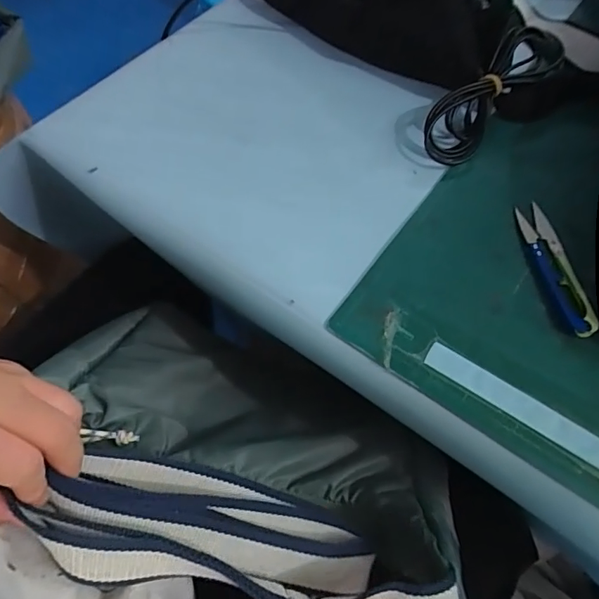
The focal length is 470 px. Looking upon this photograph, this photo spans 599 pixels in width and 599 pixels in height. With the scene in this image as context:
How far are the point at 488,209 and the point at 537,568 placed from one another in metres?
0.708

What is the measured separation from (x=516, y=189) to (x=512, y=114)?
0.316 ft

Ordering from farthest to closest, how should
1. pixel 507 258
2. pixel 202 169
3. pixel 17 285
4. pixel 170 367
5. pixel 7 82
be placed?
pixel 17 285 > pixel 7 82 > pixel 170 367 > pixel 202 169 > pixel 507 258

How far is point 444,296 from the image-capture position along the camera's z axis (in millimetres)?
348

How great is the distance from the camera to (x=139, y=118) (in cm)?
43.0

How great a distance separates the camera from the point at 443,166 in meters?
0.409

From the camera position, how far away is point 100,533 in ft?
0.817

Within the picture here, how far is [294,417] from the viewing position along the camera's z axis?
1.472ft

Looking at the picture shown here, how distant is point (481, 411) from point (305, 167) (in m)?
0.243

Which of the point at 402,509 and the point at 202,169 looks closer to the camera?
the point at 402,509

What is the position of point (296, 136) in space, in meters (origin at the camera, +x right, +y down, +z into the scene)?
(-0.003, -0.147, 0.422)

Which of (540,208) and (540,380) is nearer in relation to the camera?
(540,380)

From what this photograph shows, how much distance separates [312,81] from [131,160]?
18.8 cm

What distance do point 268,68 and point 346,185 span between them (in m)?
0.158

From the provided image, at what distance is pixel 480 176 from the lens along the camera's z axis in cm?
40.2

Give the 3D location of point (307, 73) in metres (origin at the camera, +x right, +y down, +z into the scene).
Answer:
(0.008, -0.221, 0.459)

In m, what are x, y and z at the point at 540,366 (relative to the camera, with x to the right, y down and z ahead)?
(0.166, 0.046, 0.323)

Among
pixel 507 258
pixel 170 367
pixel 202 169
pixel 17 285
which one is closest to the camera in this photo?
pixel 507 258

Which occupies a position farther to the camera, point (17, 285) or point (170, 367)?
point (17, 285)

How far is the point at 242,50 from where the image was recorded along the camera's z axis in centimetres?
47.6

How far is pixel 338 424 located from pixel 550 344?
18.9 centimetres

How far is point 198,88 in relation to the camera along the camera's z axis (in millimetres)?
452

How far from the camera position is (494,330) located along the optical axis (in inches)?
13.17
